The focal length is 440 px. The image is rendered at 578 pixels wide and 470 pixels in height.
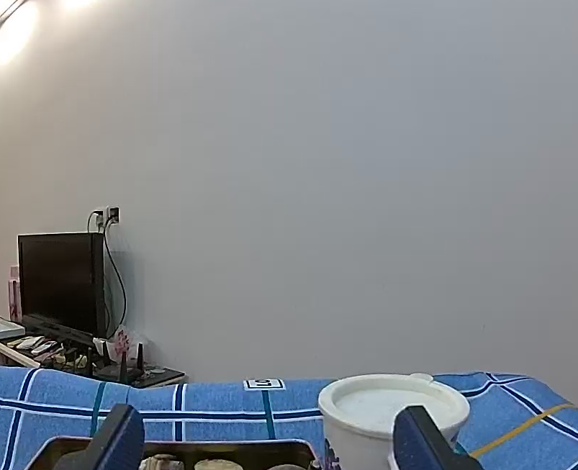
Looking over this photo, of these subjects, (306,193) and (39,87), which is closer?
(306,193)

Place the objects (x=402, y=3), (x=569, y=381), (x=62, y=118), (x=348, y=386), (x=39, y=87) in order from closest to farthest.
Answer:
(x=348, y=386)
(x=569, y=381)
(x=402, y=3)
(x=62, y=118)
(x=39, y=87)

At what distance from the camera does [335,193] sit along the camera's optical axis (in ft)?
4.32

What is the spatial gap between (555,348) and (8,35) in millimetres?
3930

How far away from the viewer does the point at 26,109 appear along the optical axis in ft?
7.98

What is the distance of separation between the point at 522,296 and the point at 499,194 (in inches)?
10.56

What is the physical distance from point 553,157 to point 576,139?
0.281 feet

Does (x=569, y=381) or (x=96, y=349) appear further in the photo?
(x=96, y=349)

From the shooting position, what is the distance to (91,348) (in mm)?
1633

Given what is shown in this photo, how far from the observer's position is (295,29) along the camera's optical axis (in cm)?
140.1

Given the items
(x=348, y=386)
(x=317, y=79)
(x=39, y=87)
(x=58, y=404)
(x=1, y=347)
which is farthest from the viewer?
(x=39, y=87)

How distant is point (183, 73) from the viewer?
166.8 cm

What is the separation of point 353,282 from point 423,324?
241 millimetres

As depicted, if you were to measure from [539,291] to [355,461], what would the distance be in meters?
0.97

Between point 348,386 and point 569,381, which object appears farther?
point 569,381

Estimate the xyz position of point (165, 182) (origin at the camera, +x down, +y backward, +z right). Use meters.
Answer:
(-0.215, -1.694, -0.484)

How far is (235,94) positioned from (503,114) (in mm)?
905

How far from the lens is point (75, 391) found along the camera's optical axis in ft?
1.16

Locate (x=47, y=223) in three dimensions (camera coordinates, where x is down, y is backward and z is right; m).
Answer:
(-0.099, -2.196, -1.333)

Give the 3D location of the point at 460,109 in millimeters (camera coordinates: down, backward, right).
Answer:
(-354, -1114, 466)

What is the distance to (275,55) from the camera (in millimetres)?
1444

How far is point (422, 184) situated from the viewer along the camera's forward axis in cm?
117.3

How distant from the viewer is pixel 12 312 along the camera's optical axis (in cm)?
220.2
